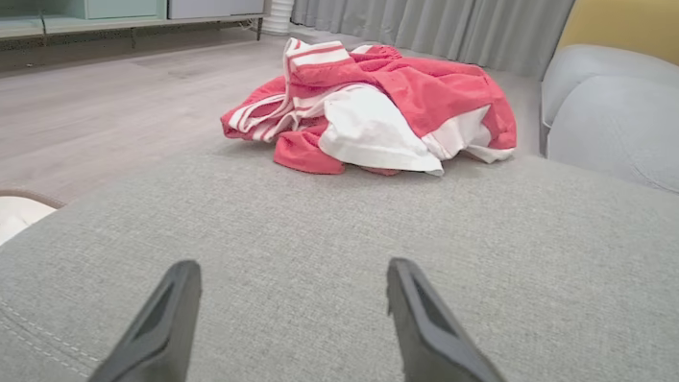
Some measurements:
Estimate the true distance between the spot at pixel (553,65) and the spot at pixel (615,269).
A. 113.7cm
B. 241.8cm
B. 241.8cm
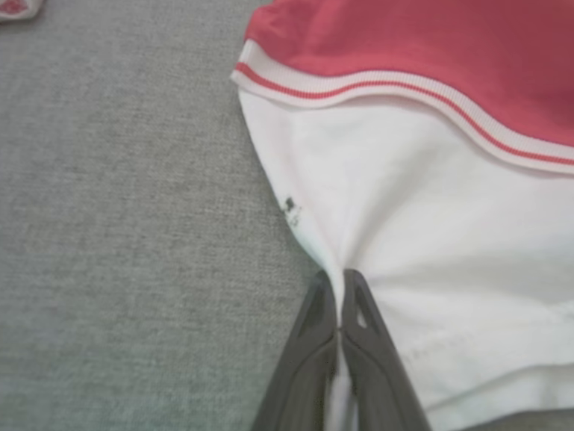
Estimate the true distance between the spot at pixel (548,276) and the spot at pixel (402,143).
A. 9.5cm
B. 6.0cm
B. 6.0cm
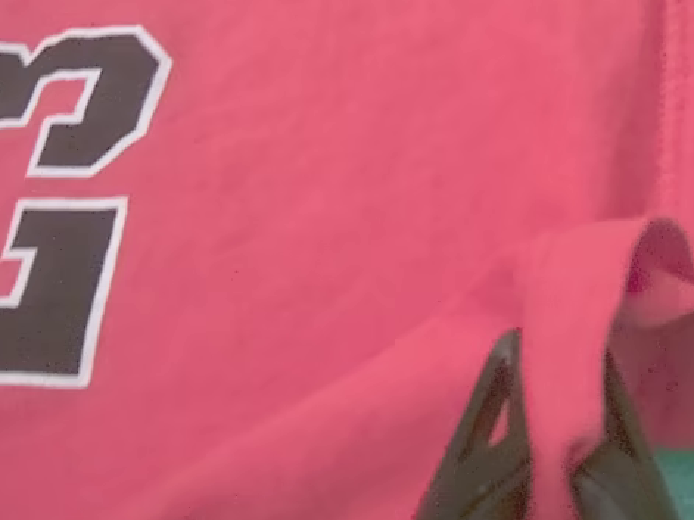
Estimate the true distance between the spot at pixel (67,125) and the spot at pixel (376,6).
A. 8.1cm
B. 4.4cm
A. 8.1cm
